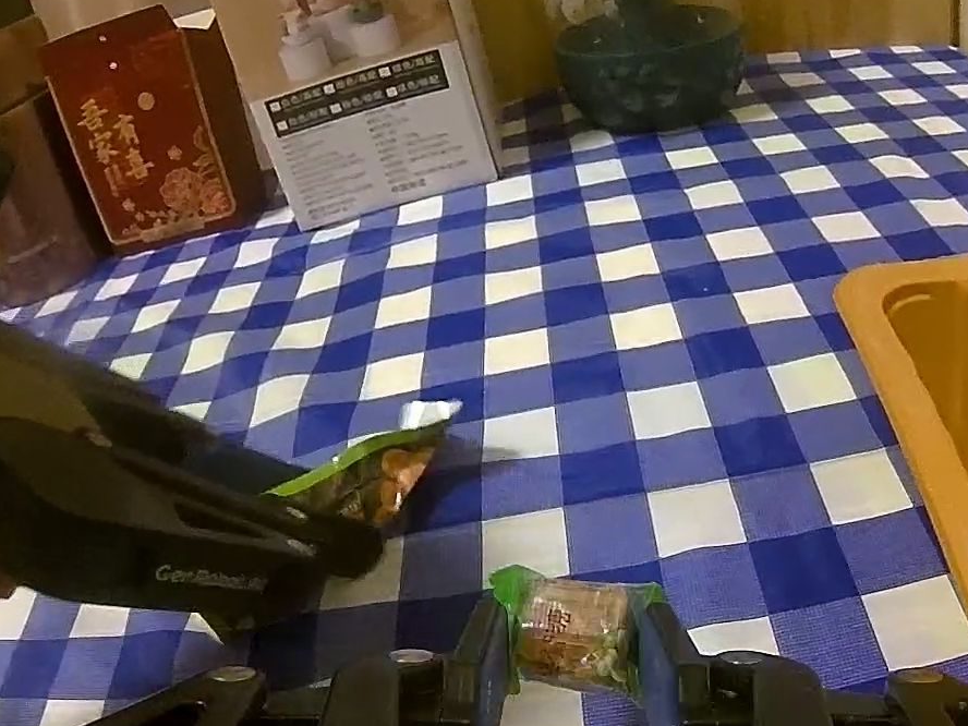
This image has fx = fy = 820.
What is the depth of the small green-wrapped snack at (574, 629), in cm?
15.3
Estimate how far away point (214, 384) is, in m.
0.366
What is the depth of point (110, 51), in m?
0.416
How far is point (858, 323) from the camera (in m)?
0.207
